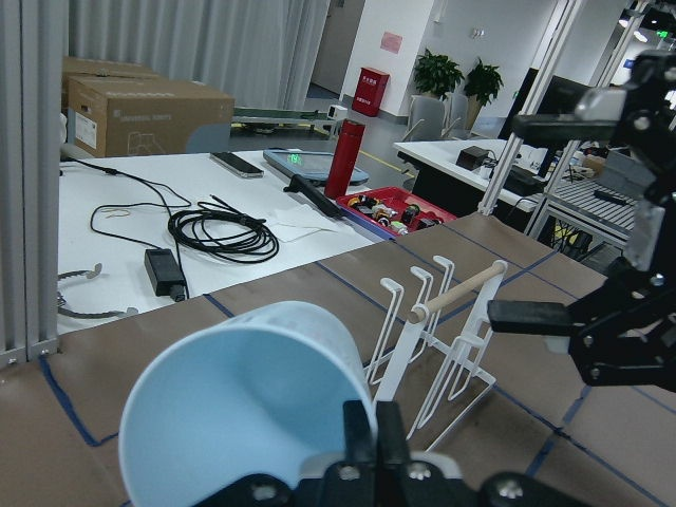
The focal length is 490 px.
Q1. Tell me which of the point at column 583, row 105 and the point at column 479, row 226 sits nearer to the lens.
A1. the point at column 583, row 105

Q2. I'd like the distance from the camera to the point at column 100, row 189.
A2. 108.3 centimetres

Q3. farther from camera: the point at column 86, row 380 than the point at column 242, row 228? Return a boolean.
A3. false

Q4. At what distance from the camera does the point at column 204, row 214 appear?
A4. 108.5 centimetres

Q5. What depth does the camera see the point at column 361, row 320 at?
A5. 77.6 centimetres

Q6. What is the Euclidean distance between the point at column 242, row 228 and the point at column 479, row 226?
A6. 63.2 centimetres

